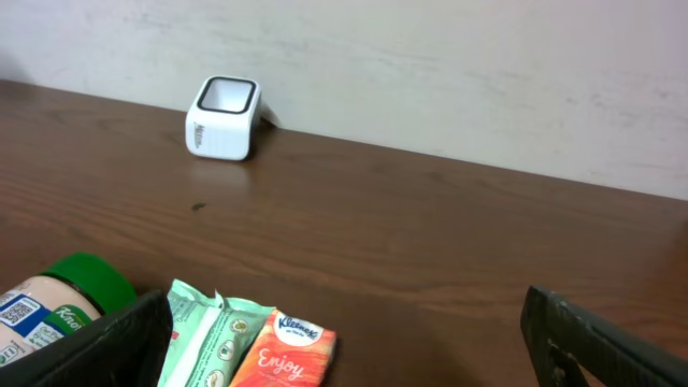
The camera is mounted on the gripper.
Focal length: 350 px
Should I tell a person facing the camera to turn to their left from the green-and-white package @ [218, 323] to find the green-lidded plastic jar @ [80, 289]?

no

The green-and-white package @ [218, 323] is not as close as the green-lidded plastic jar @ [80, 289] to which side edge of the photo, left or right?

left

